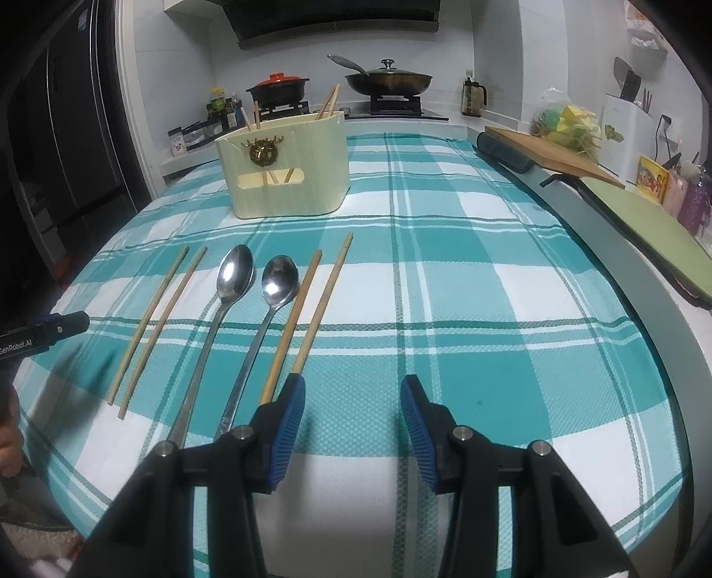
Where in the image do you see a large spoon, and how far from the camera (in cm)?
(x=232, y=276), 24 cm
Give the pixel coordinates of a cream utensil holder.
(x=285, y=166)
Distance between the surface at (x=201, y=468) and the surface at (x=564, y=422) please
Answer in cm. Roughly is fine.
20 cm
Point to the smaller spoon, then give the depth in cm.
(x=278, y=279), 22 cm
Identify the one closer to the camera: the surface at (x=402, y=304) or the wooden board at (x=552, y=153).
Looks like the surface at (x=402, y=304).
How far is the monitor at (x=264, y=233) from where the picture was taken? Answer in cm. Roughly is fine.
This image doesn't seem to have a monitor in it.
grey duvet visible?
Nope.
